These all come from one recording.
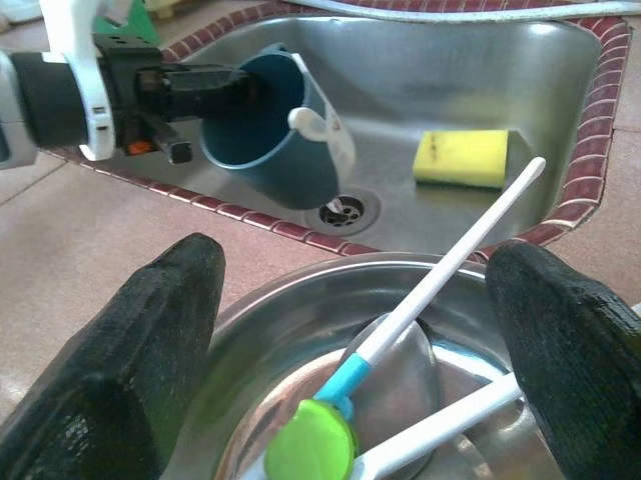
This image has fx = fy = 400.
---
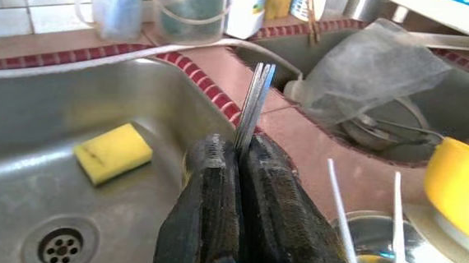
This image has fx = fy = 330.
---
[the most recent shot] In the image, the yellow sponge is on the left.
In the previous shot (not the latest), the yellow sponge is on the right.
